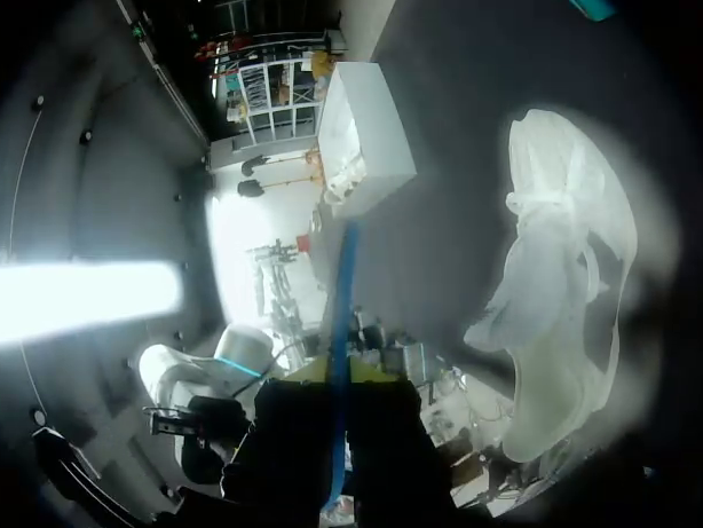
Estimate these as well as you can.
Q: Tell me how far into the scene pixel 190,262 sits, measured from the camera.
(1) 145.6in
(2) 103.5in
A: 1
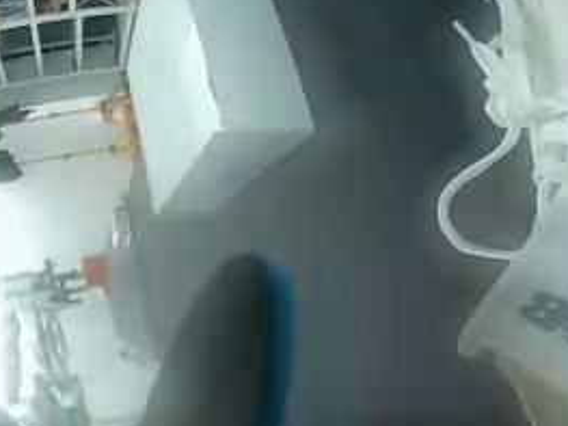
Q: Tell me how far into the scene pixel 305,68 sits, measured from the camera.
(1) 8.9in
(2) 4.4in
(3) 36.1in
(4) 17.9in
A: 4
